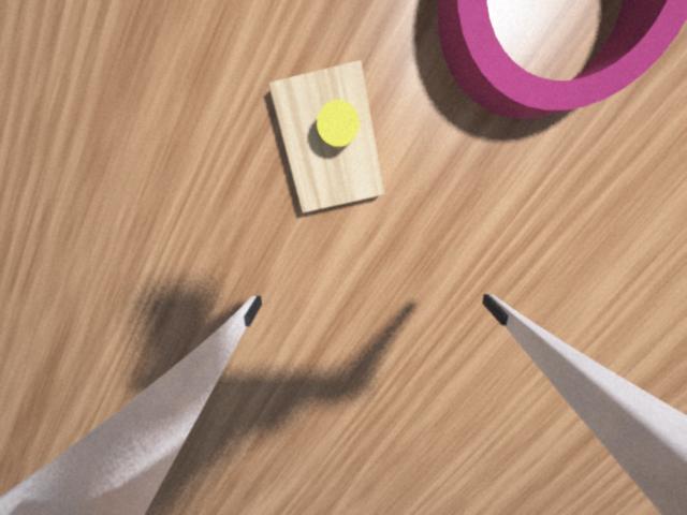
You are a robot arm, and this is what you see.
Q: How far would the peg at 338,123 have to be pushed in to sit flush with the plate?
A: 1.1 centimeters
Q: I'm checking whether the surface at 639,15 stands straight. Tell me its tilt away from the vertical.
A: 0 deg
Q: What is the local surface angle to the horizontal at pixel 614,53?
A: 90 deg
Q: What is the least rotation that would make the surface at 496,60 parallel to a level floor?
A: 0 deg
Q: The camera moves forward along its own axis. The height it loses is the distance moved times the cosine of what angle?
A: 17 deg
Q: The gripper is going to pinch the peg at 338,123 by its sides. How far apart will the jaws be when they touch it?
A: 1.9 centimeters
